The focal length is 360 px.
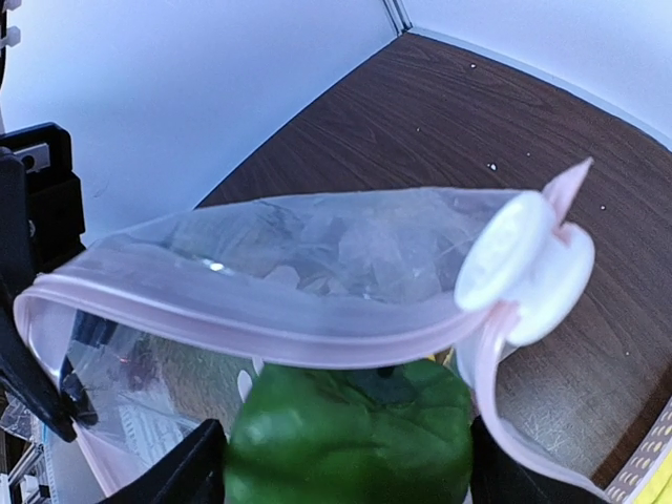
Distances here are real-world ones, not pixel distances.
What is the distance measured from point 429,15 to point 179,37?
44.9cm

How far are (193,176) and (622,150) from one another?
0.680 m

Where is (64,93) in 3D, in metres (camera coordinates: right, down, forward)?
(-0.434, -0.244, 0.403)

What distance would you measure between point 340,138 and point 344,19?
274 millimetres

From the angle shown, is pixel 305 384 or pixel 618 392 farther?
pixel 618 392

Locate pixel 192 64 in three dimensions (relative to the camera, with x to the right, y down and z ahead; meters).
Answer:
(-0.245, -0.305, 0.498)

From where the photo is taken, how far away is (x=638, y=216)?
0.281 meters

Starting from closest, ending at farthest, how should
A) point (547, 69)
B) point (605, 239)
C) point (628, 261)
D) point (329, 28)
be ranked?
point (628, 261) → point (605, 239) → point (547, 69) → point (329, 28)

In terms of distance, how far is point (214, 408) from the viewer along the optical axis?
389 mm

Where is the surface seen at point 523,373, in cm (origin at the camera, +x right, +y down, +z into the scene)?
(16.3, 11.0, 27.8)

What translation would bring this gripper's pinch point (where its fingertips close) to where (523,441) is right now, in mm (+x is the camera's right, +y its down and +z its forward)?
(155, 111, 157)

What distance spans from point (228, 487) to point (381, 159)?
0.440 metres

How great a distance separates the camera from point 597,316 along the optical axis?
10.46 inches

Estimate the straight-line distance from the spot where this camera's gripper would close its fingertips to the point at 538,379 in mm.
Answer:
254

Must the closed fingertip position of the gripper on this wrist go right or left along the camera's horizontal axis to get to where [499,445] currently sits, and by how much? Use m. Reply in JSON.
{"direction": "right", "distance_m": 0.036}

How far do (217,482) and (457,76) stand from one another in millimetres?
565

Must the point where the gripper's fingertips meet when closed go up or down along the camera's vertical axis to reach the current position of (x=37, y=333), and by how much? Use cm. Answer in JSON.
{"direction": "up", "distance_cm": 3.6}

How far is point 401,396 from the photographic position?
88mm

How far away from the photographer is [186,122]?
21.72 inches

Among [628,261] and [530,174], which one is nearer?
[628,261]

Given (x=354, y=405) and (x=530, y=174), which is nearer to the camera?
(x=354, y=405)

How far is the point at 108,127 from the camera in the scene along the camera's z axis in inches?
18.81

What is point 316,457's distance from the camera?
7.6 cm

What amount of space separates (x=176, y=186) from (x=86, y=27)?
1.100 ft

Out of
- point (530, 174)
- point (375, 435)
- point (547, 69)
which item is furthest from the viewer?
point (547, 69)

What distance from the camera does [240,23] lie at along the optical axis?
497 millimetres

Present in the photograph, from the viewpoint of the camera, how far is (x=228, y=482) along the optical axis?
0.079 meters
